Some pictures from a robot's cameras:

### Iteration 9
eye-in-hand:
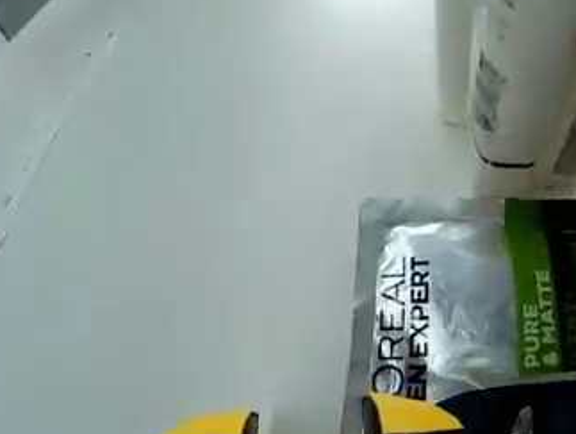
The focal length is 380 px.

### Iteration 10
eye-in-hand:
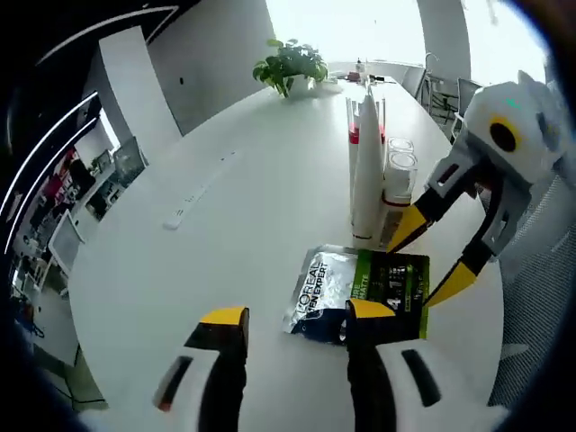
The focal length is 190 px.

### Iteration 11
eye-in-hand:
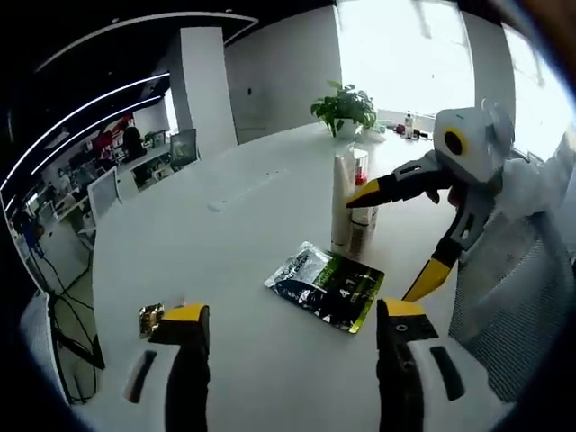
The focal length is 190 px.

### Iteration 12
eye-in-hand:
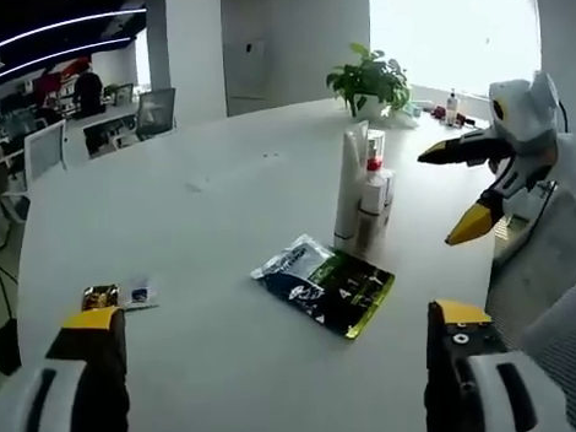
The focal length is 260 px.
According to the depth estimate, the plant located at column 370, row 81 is 37 inches from the camera.
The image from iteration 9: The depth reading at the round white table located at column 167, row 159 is 9 inches.
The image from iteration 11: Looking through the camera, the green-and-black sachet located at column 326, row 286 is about 11 inches away.
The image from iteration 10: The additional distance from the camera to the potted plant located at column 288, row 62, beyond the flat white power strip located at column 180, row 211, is 12 inches.
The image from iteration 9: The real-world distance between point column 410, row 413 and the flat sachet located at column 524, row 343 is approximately 2 inches.
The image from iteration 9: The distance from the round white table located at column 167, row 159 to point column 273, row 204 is 3 inches.
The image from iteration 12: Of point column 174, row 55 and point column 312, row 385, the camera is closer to point column 312, row 385.
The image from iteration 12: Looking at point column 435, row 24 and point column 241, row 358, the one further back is point column 435, row 24.
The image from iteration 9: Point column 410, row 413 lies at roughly 4 inches from the camera.
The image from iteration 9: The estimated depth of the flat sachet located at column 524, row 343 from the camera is 4 inches.
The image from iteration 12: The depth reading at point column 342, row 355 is 9 inches.
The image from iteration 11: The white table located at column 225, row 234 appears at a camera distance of 16 inches.
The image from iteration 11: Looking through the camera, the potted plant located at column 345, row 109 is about 34 inches away.
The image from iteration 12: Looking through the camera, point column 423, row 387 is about 8 inches away.
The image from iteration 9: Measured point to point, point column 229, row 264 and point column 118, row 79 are 9 inches apart.
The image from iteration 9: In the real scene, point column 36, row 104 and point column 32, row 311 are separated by 11 inches, point to point.
